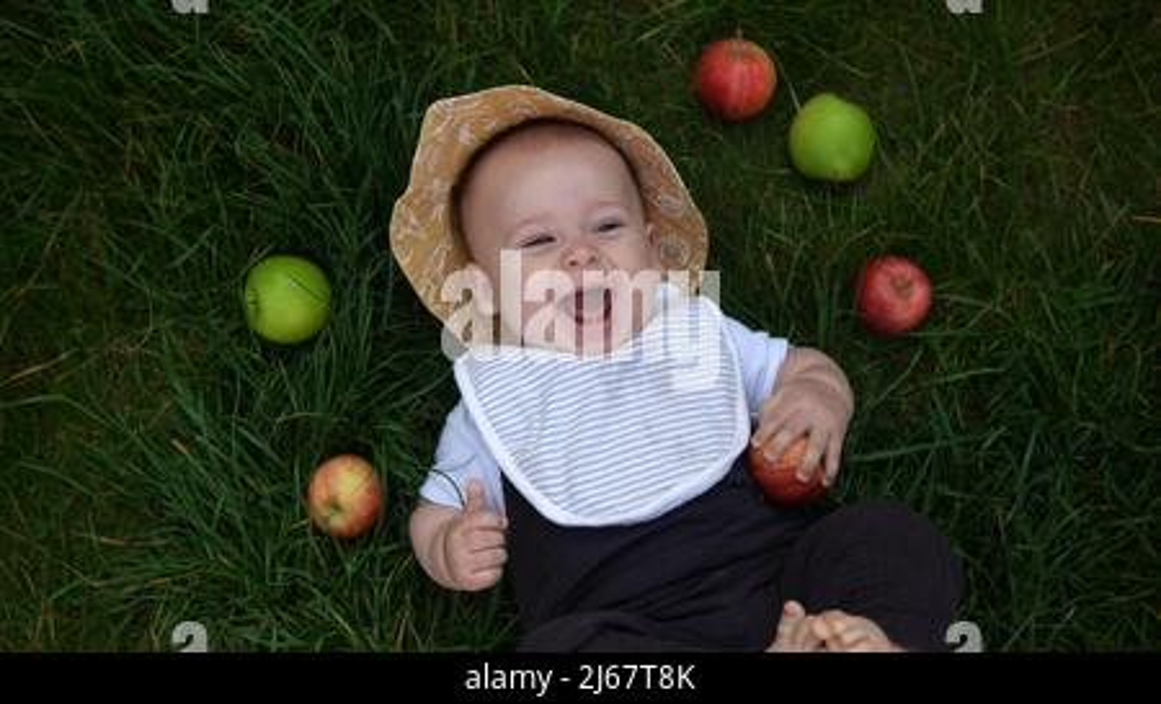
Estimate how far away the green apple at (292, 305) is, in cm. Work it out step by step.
Endpoints: (241, 299), (331, 299)
True size ≈ 16.4 cm
Size in pixels = 331 − 241 = 90 px
Focal length ≈ 1460 px
Distance = focal length × true size ÷ size in pixels = 1460 × 16.4 ÷ 90 = 266.0 cm
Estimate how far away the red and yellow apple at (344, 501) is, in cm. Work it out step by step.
Endpoints: (344, 454), (344, 538)
True size ≈ 15.1 cm
Size in pixels = 538 − 454 = 84 px
Distance = focal length × true size ÷ size in pixels = 1460 × 15.1 ÷ 84 = 262.5 cm
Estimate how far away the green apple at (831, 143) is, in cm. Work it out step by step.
Endpoints: (831, 93), (831, 182)
True size ≈ 16.8 cm
Size in pixels = 182 − 93 = 89 px
Distance = focal length × true size ÷ size in pixels = 1460 × 16.8 ÷ 89 = 275.6 cm
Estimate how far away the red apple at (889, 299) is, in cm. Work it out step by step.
Endpoints: (893, 255), (893, 334)
True size ≈ 14.7 cm
Size in pixels = 334 − 255 = 79 px
Distance = focal length × true size ÷ size in pixels = 1460 × 14.7 ÷ 79 = 271.7 cm
